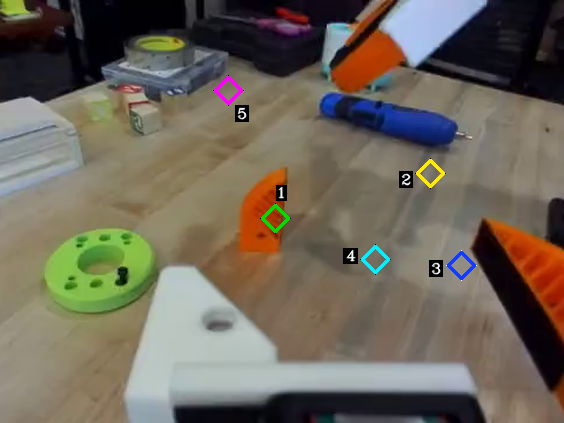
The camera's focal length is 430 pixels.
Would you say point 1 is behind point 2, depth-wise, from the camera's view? no
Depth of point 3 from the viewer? 432 mm
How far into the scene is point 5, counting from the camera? 740 mm
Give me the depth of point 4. 427 mm
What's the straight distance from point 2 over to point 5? 370 mm
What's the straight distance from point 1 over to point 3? 194 mm
